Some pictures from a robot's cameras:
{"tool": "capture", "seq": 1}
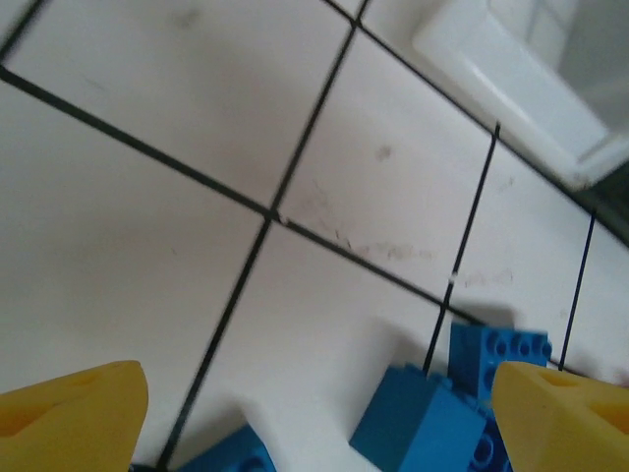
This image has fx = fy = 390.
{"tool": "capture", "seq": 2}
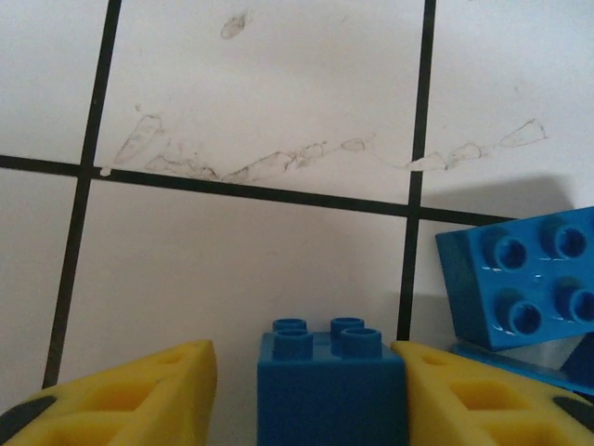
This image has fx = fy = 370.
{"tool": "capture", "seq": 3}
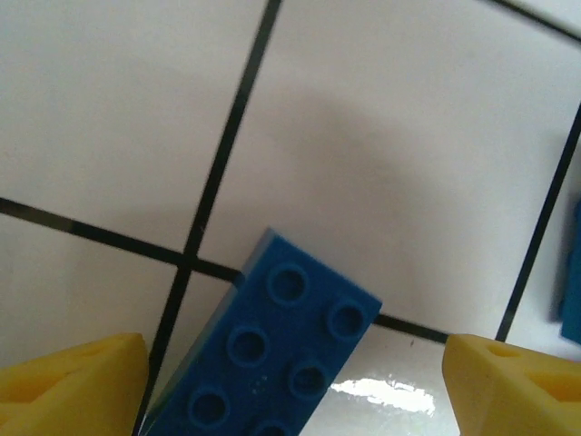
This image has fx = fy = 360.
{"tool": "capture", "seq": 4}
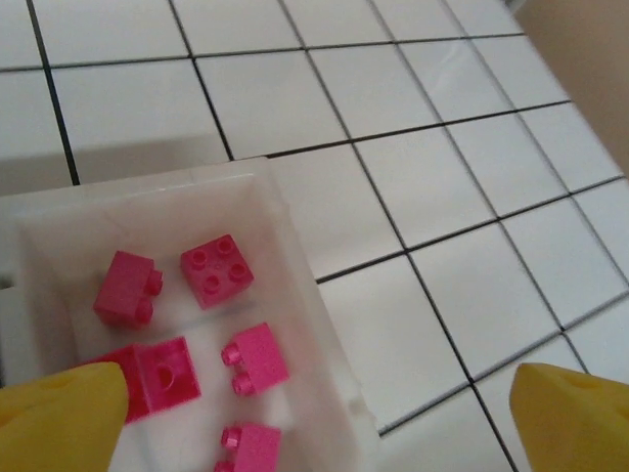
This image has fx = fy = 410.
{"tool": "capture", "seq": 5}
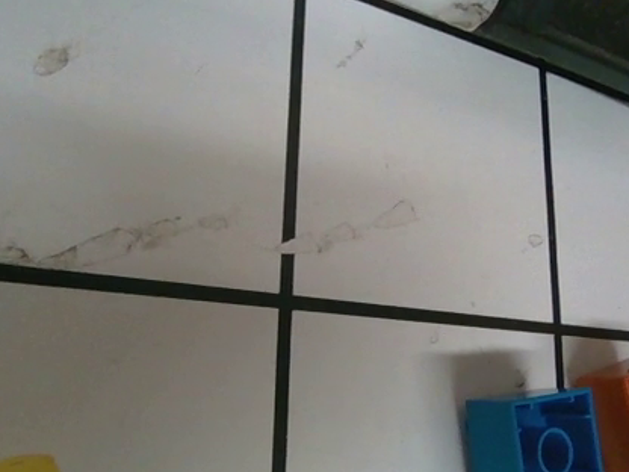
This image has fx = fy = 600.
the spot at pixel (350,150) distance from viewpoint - 17.8 centimeters
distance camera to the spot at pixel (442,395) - 17.2 centimeters
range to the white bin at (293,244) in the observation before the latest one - 18.9 centimeters
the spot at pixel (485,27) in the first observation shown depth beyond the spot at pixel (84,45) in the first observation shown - 2.3 centimeters
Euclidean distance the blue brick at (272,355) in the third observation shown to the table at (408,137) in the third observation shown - 7.1 centimeters
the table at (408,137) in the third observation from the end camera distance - 10.4 centimeters
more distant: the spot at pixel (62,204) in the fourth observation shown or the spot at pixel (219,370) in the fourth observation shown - The spot at pixel (219,370) in the fourth observation shown
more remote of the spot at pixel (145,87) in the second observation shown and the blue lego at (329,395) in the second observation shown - The spot at pixel (145,87) in the second observation shown
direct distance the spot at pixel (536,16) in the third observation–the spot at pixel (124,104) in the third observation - 12.1 centimeters
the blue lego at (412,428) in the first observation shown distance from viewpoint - 14.6 centimeters
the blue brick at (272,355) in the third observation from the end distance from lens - 8.6 centimeters
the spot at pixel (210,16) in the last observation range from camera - 16.8 centimeters
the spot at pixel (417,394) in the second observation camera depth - 7.3 centimeters
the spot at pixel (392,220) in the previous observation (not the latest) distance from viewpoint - 31.0 centimeters
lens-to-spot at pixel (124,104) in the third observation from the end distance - 9.2 centimeters
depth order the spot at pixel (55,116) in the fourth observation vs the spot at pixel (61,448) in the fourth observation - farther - The spot at pixel (55,116) in the fourth observation
